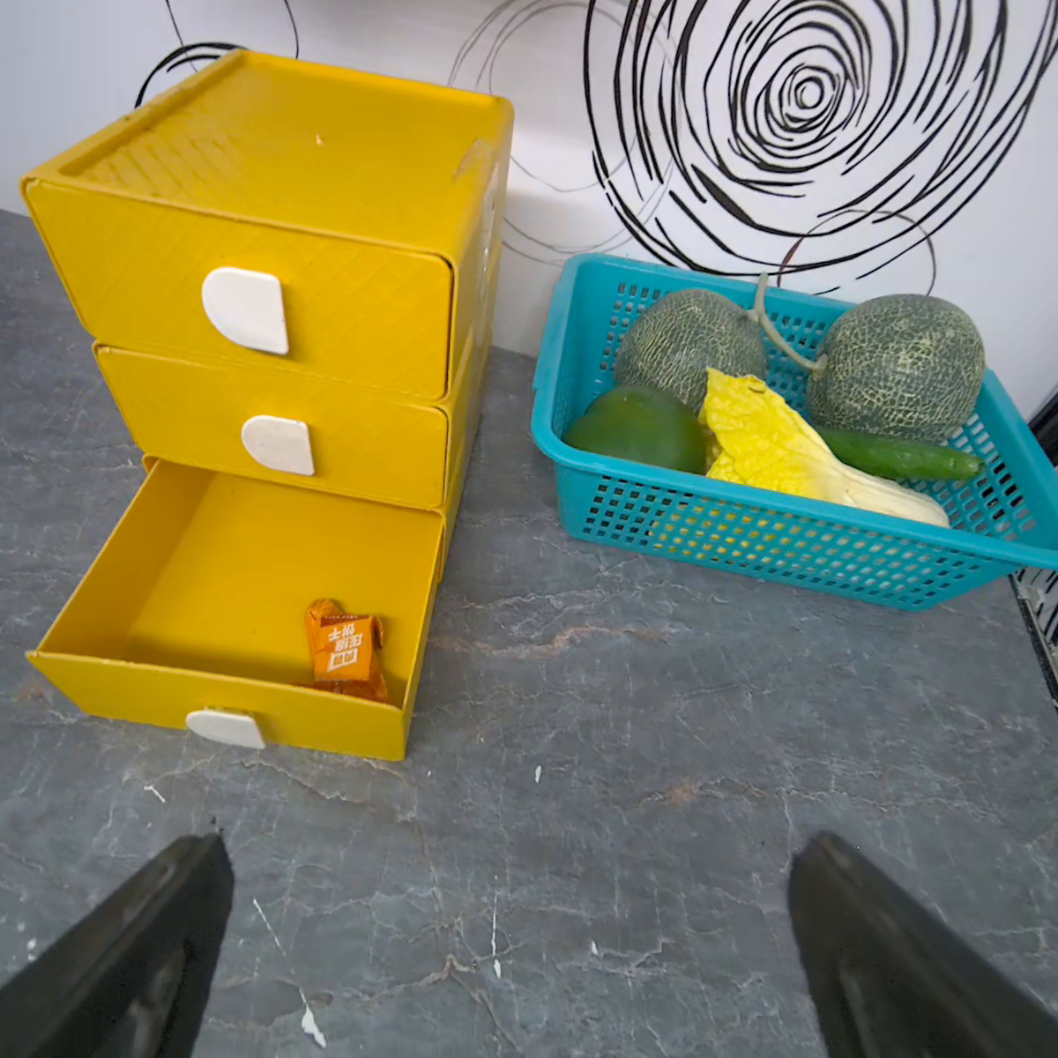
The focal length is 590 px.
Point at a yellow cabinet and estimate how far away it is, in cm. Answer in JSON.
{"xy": [266, 155], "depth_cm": 29.3}
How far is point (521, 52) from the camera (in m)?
0.471
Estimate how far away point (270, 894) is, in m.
0.291
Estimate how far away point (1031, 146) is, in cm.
42.9
